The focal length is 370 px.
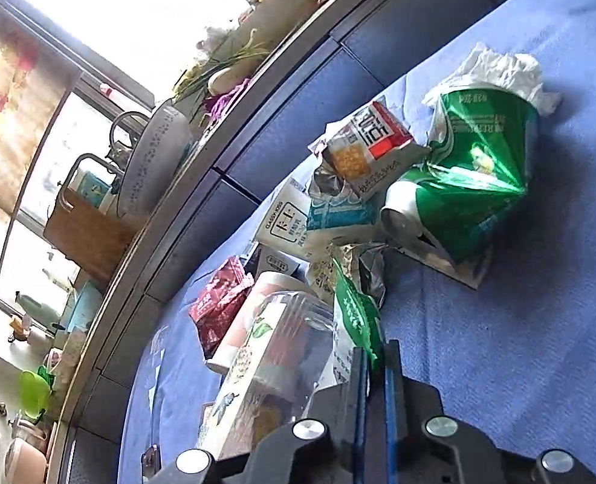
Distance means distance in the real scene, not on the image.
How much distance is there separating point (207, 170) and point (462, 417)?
29.84 inches

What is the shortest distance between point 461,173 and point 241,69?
3.495 feet

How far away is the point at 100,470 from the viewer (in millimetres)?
1064

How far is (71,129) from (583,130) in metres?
1.766

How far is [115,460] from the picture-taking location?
3.798ft

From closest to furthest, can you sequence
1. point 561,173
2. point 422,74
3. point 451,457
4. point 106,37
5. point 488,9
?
1. point 451,457
2. point 561,173
3. point 422,74
4. point 488,9
5. point 106,37

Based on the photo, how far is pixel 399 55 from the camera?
755 millimetres

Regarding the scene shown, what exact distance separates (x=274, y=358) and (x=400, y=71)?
78.6 centimetres

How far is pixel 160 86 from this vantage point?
129.9 centimetres

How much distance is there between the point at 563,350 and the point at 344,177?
0.181 metres

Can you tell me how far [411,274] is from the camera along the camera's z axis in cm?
25.8

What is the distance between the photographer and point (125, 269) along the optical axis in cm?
90.7

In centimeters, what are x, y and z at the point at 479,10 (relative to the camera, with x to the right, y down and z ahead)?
(40.7, -58.6, 70.6)

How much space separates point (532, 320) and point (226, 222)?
2.550 feet

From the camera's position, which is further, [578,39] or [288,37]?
[288,37]

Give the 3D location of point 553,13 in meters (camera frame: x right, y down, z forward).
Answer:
(0.232, -0.234, 0.247)

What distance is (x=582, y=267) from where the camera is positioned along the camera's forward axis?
0.490ft

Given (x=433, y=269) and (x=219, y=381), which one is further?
(x=219, y=381)

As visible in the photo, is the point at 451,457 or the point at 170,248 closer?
the point at 451,457

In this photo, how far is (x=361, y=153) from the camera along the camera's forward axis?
25.9cm

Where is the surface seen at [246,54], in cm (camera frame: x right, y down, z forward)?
(-19.2, -60.2, 109.3)

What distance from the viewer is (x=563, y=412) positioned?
0.127 m

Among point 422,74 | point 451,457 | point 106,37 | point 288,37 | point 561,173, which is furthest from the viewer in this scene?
point 106,37
